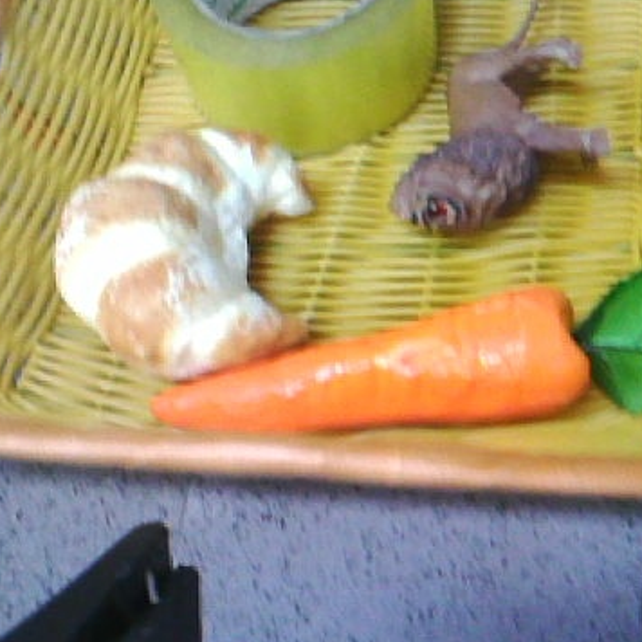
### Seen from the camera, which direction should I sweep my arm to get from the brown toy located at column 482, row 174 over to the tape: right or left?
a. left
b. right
a.

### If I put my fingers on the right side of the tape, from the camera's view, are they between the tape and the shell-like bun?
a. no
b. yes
a.

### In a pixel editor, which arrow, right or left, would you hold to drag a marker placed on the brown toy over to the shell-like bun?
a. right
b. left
b.

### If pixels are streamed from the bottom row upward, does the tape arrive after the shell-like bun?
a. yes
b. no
a.

